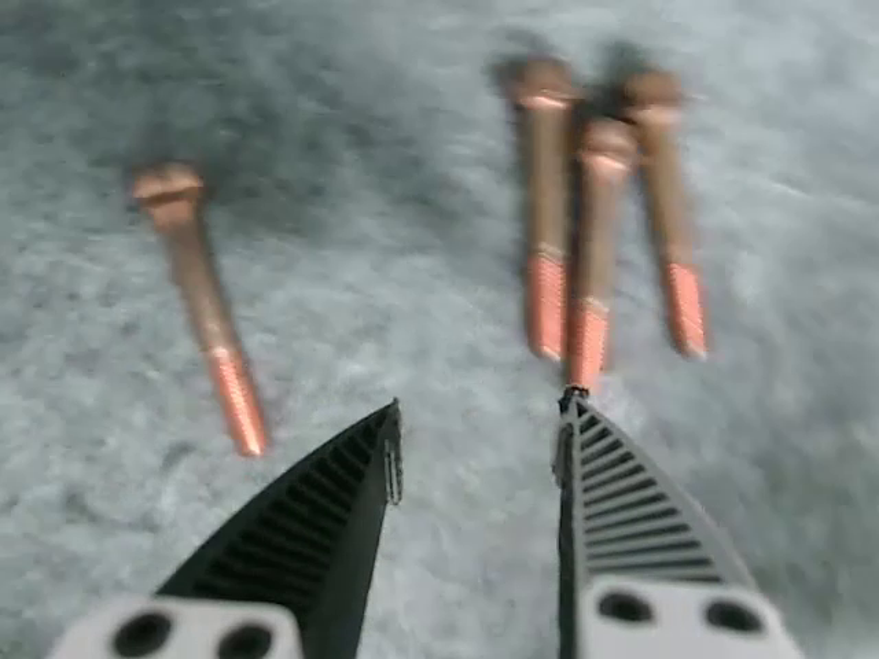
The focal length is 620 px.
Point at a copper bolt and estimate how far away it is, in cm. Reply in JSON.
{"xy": [169, 191], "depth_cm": 14.5}
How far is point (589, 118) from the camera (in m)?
0.167
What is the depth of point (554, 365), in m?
0.174
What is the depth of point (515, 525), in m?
0.179
